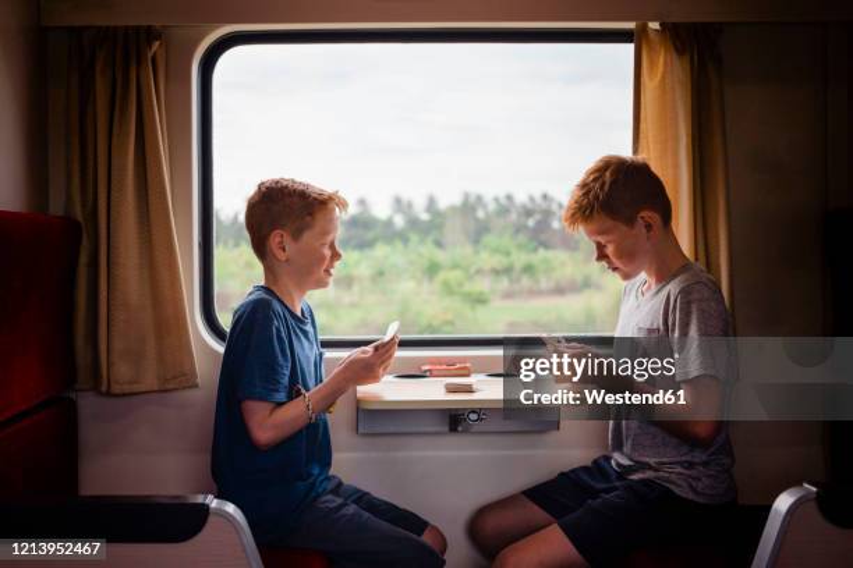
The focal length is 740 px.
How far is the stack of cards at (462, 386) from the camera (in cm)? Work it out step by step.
Edge pixels: (444, 386), (475, 386)
Real span ≈ 11.8 cm
Span in pixels = 475 - 444 = 31 px
Distance = focal length * real span / span in pixels = 740 * 11.8 / 31 = 281.7 cm
